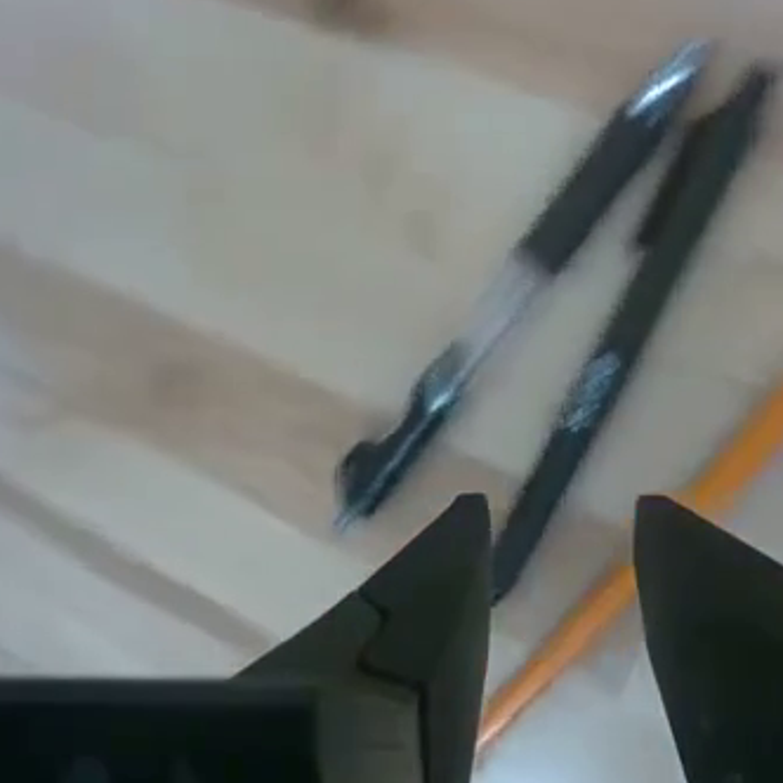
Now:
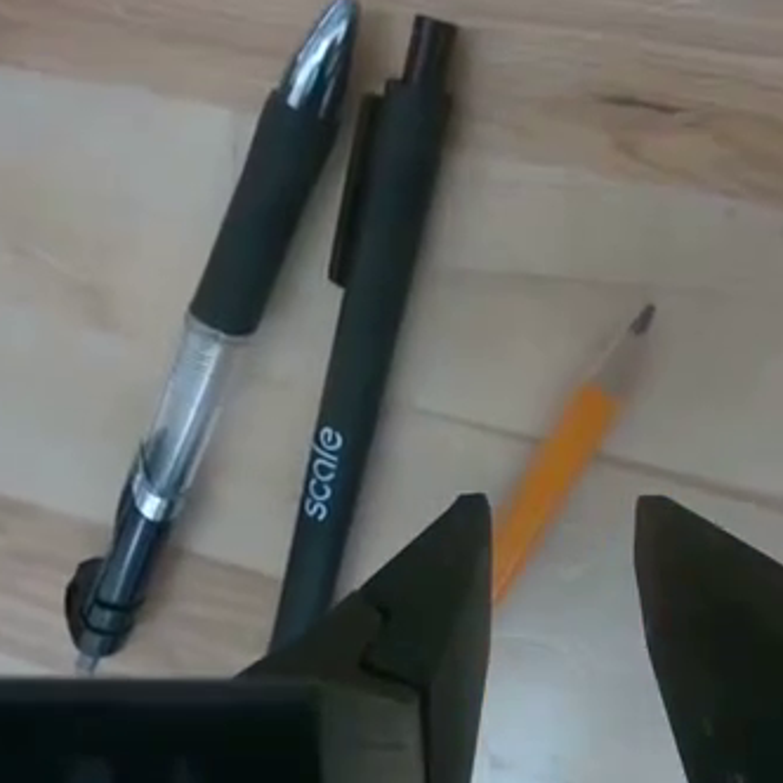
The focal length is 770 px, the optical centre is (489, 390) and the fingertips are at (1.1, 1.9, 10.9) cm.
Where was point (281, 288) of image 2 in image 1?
[587, 248]
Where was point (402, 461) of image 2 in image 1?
[650, 396]
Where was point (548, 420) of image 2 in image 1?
[779, 380]
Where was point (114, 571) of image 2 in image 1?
[395, 449]
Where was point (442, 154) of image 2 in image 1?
[742, 164]
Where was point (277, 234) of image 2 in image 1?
[603, 205]
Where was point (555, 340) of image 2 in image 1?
out of view
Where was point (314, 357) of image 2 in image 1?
[603, 301]
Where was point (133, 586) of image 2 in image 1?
[400, 464]
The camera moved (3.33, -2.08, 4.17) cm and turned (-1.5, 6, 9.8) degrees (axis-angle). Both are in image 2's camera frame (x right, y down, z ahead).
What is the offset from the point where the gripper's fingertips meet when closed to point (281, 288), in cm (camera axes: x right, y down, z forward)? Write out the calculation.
In image 1: (587, 248)
Lens distortion: small
Without the rotation = (587, 248) rotated by (1.5, -6, -9.8) degrees = (479, 220)
Disparity in x = 479 - 281 = 198 px
Pixels from centre = 479 - 489 = -10 px
Depth = (focal length * move right - pixels from centre * move ahead) / disparity = (770 * 3.33 - (-10) * 4.17) / 198 = (2564.1 - (-41.7)) / 198 = 2605.8 / 198 = 13.2 cm
Right of the camera = (x - centre x) * depth / focal length = (281 - 489) * 13.2 / 770 = -3.6 cm
Down from the camera = (y - centre y) * depth / focal length = (288 - 390) * 13.2 / 770 = -1.7 cm
Offset = (right, down, depth) - fingertips = (-3.6, -1.7, 13.2) - (1.1, 1.9, 10.9) = (-4.7, -3.6, 2.3) cm
Would the fingertips close on that exact spot? no
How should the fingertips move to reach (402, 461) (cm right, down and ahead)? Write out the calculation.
In image 1: (650, 396)
Lens distortion: small
Without the rotation = (650, 396) rotated by (1.5, -6, -9.8) degrees = (565, 356)
Disparity in x = 565 - 402 = 163 px
Pixels from centre = 565 - 489 = 76 px
Depth = (focal length * move right - pixels from centre * move ahead) / disparity = (770 * 3.33 - 76 * 4.17) / 163 = (2564.1 - 316.92) / 163 = 2247.18 / 163 = 13.8 cm
Right of the camera = (x - centre x) * depth / focal length = (402 - 489) * 13.8 / 770 = -1.6 cm
Down from the camera = (y - centre y) * depth / focal length = (461 - 390) * 13.8 / 770 = 1.3 cm
Offset = (right, down, depth) - fingertips = (-1.6, 1.3, 13.8) - (1.1, 1.9, 10.9) = (-2.7, -0.6, 2.9) cm
Would the fingertips close on that exact spot? no
